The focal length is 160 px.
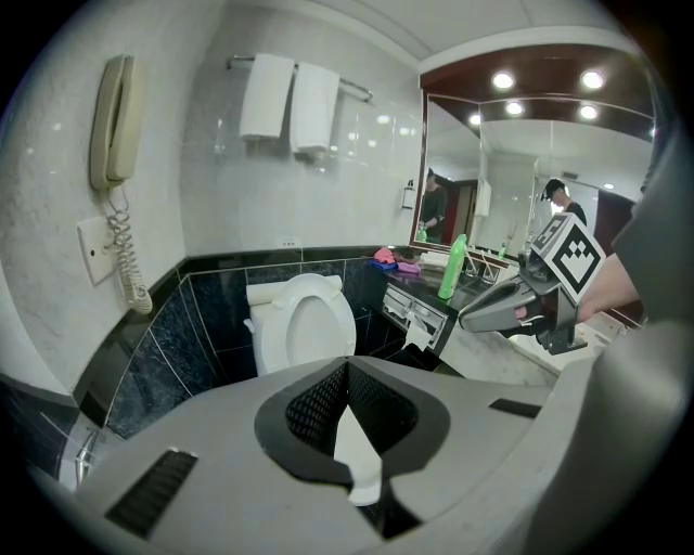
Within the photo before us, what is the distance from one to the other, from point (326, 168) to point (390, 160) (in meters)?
0.380

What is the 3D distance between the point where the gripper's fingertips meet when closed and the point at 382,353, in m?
1.459

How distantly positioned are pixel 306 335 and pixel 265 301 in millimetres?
217

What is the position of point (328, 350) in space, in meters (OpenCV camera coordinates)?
(-0.070, 0.293, 0.611)

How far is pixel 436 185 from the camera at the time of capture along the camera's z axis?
2.981 ft

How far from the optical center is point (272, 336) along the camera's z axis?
1.555 ft

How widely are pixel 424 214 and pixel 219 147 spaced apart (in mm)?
1115

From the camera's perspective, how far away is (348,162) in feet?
2.114

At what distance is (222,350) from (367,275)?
0.847 meters

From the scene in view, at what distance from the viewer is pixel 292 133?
451 millimetres

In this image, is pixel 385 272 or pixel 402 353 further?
pixel 402 353

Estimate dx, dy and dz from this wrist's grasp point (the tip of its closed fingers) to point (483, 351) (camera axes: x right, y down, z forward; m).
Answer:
(0.446, 0.195, 0.310)

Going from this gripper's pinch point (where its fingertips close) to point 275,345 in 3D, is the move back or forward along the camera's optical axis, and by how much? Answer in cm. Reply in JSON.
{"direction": "forward", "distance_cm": 36.7}

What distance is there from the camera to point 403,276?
0.755 metres

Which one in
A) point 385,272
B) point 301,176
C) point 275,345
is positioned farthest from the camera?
point 385,272

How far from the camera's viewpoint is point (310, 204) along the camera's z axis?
2.097 ft

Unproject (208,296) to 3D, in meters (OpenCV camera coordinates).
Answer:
(-0.557, 0.081, 0.551)

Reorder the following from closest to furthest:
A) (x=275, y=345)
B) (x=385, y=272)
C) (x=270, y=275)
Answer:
(x=275, y=345) → (x=270, y=275) → (x=385, y=272)

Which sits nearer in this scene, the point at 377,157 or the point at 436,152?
the point at 377,157

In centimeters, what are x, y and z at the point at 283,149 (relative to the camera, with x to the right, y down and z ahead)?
(-23.2, -47.9, 50.0)

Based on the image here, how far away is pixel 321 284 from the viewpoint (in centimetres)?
55.0

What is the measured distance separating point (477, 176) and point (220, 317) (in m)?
1.642

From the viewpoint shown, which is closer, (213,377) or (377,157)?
(213,377)

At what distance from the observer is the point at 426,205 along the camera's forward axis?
3.142 feet

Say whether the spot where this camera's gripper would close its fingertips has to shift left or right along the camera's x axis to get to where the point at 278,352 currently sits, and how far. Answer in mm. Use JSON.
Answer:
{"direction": "left", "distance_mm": 226}

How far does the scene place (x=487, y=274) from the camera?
0.786 meters

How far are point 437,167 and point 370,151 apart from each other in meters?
0.522
